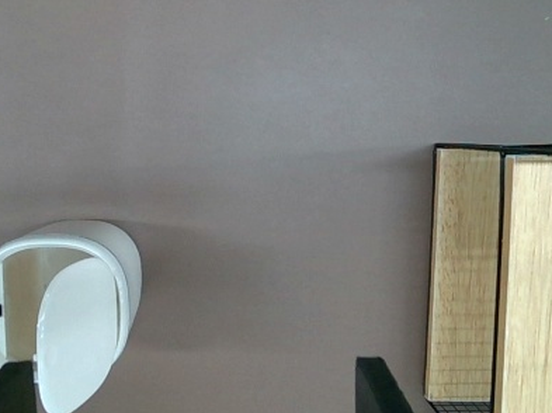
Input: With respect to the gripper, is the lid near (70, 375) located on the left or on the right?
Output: My answer: left.
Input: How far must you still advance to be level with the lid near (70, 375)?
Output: Approx. 24.0 centimetres.
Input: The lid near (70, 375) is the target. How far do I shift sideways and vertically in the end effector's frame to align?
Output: Go 11.7 centimetres to the left and 13.6 centimetres down.
